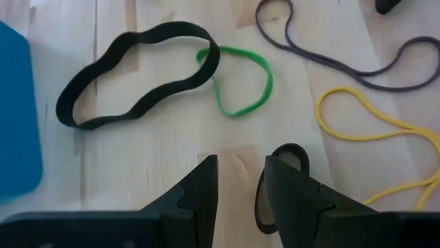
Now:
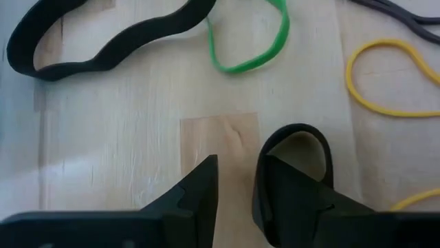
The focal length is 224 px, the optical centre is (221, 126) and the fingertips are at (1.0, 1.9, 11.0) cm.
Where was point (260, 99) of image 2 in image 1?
[257, 135]
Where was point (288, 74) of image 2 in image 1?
[275, 115]
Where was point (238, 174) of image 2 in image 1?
[243, 191]
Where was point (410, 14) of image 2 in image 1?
[353, 69]
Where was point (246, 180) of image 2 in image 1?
[251, 196]
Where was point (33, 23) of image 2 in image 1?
[75, 86]
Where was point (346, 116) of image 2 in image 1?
[319, 143]
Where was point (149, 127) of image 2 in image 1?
[173, 161]
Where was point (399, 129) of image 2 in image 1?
[357, 149]
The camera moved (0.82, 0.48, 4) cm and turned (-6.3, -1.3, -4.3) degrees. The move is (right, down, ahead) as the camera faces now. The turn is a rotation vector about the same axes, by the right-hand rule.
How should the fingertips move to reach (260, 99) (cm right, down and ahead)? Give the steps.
Match in image 1: (257, 135)
Lens distortion: small
Without the rotation = (257, 135) rotated by (6.3, 1.3, 4.3) degrees = (262, 113)
Shift in y = 113 - 99 = 14 px
Pixels from centre = 113 - 126 = -13 px
Depth = (focal length · move down - pixels from centre · move ahead) / shift = (224 · 0.48 - (-13) · 4) / 14 = (107.52 - (-52)) / 14 = 159.52 / 14 = 11.4 cm
Right of the camera = (x - centre x) · depth / focal length = (260 - 221) · 11.4 / 224 = 2.0 cm
Down from the camera = (y - centre y) · depth / focal length = (99 - 126) · 11.4 / 224 = -1.4 cm
Offset = (right, down, depth) - fingertips = (2.0, -1.4, 11.4) - (1.0, 1.9, 11.0) = (1.0, -3.3, 0.4) cm
Would closing now pinch that exact spot? no
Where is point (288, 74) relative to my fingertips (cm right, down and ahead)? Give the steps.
Match in image 1: (275, 115)
Lens distortion: small
Without the rotation = (275, 115) rotated by (6.3, 1.3, 4.3) degrees = (283, 94)
Shift in y = 94 - 74 = 20 px
Pixels from centre = 94 - 126 = -32 px
Depth = (focal length · move down - pixels from centre · move ahead) / shift = (224 · 0.48 - (-32) · 4) / 20 = (107.52 - (-128)) / 20 = 235.52 / 20 = 11.8 cm
Right of the camera = (x - centre x) · depth / focal length = (288 - 221) · 11.8 / 224 = 3.5 cm
Down from the camera = (y - centre y) · depth / focal length = (74 - 126) · 11.8 / 224 = -2.7 cm
Offset = (right, down, depth) - fingertips = (3.5, -2.7, 11.8) - (1.0, 1.9, 11.0) = (2.5, -4.6, 0.8) cm
Would closing now pinch that exact spot? no
